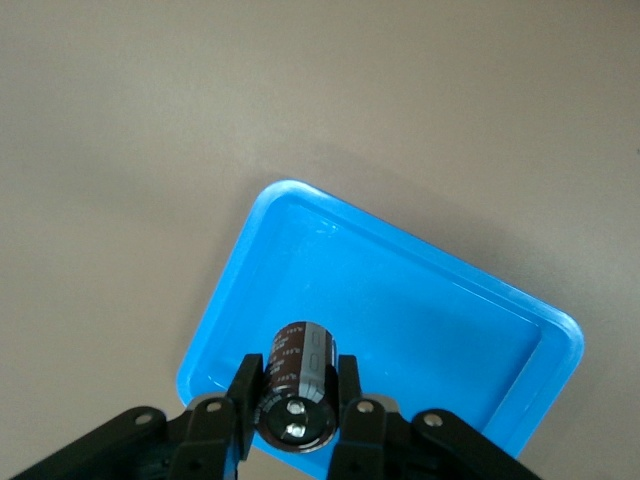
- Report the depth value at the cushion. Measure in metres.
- I'd need a view that shows the cushion, and this one doesn't.
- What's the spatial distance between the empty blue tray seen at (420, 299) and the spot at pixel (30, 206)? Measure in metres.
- approx 0.423 metres
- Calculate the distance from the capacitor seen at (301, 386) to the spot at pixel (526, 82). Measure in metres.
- roughly 0.350 metres
